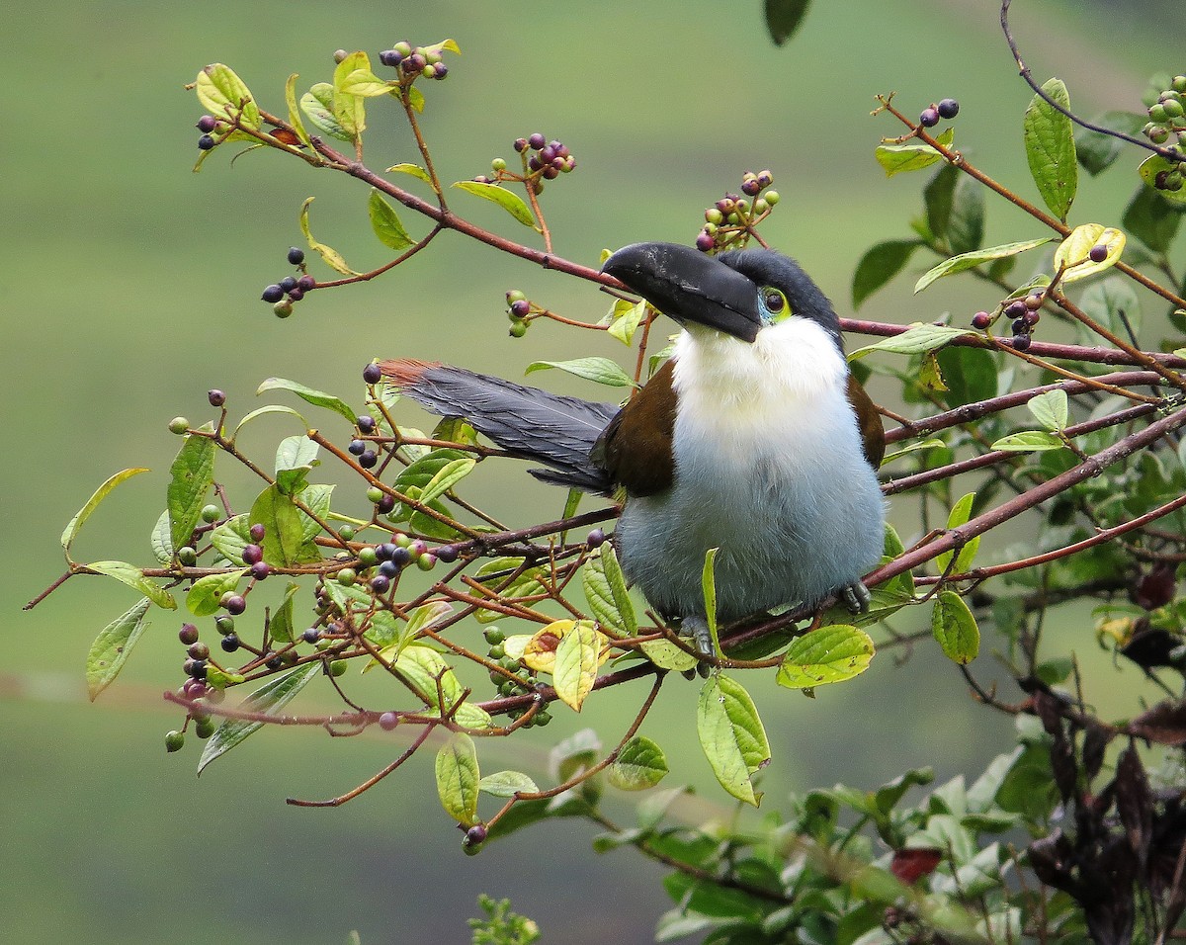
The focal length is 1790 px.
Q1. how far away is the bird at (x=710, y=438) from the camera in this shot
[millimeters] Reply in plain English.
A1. The distance between the camera and the bird at (x=710, y=438) comes out to 810mm.

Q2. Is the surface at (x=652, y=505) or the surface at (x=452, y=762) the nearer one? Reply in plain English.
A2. In the depth comparison of the surface at (x=652, y=505) and the surface at (x=452, y=762), the closer one is the surface at (x=452, y=762).

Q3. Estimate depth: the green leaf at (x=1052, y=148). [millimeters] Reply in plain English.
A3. The distance between the lens and the green leaf at (x=1052, y=148) is 723mm.

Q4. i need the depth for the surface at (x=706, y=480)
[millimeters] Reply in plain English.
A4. The camera is separated from the surface at (x=706, y=480) by 810mm.

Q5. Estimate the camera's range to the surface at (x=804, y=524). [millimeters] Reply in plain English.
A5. The surface at (x=804, y=524) lies at roughly 804mm from the camera.

